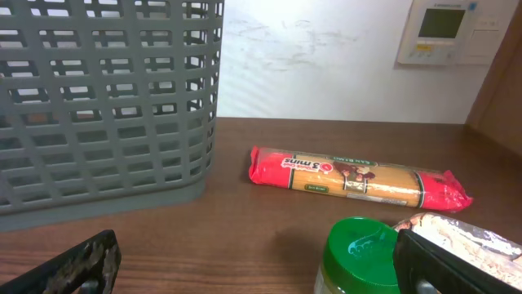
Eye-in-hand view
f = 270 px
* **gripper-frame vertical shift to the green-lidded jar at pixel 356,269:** Down by 86mm
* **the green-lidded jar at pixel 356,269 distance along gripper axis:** 62mm
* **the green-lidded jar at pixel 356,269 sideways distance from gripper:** Right by 69mm
